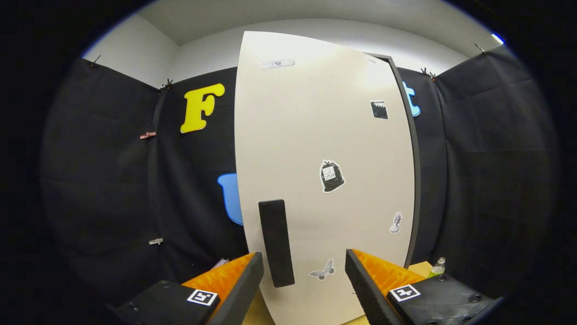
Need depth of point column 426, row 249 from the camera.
25.3 inches

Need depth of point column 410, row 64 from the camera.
31.3 inches

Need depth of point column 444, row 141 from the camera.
26.6 inches

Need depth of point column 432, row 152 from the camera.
27.1 inches

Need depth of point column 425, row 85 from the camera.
28.0 inches

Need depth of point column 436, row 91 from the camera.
26.7 inches

